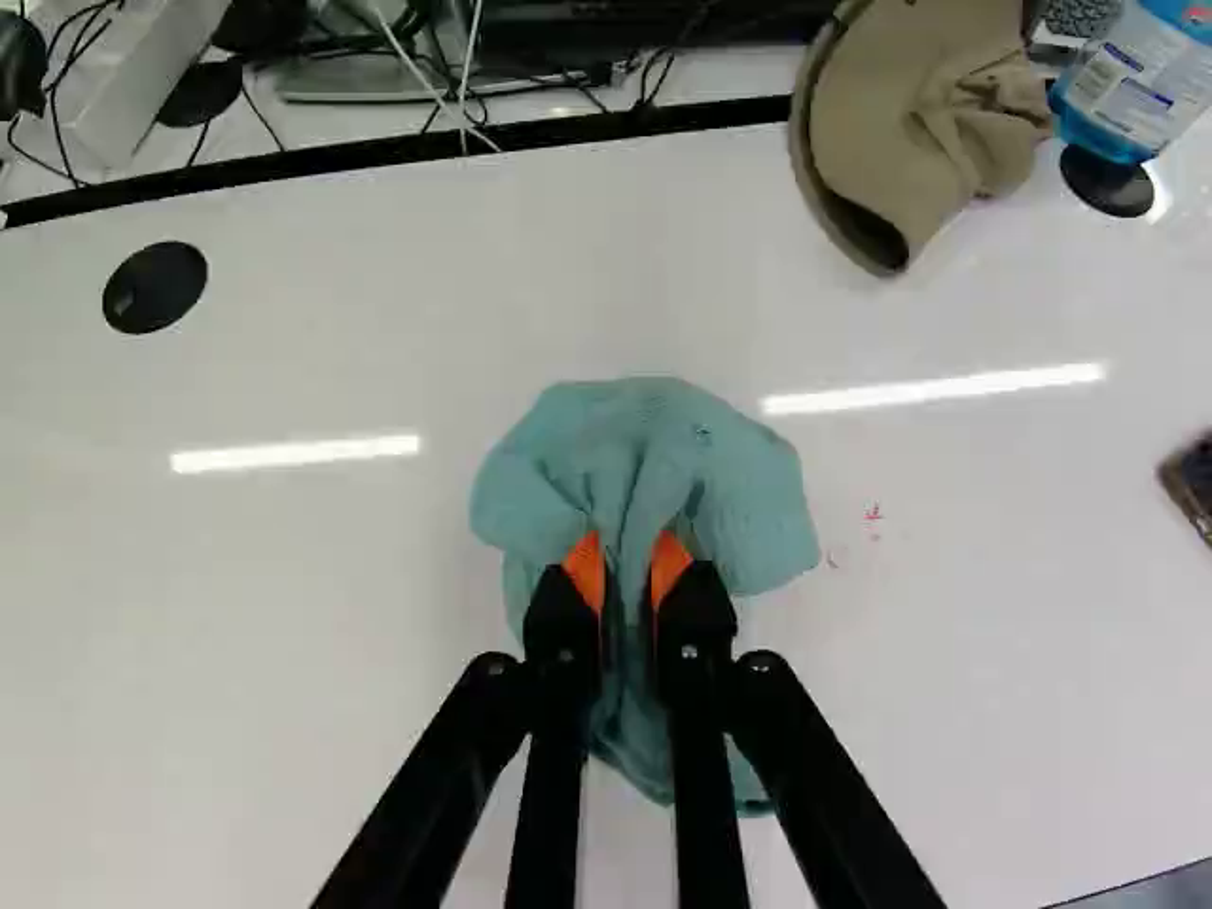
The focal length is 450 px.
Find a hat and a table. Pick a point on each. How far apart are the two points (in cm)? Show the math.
Hat: at (928, 105), depth ≈ 36.6 cm
Table: at (249, 663), depth ≈ 28.0 cm
Offset across the image ≈ 64.6 cm
Depth offset = 36.6 − 28.0 = 8.6 cm
Straight-line distance = √(offset across the image² + depth offset²) = √(64.6² + 8.6²) = 65.2 cm
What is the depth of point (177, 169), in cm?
38.7
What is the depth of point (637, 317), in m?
0.350
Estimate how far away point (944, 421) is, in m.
0.326
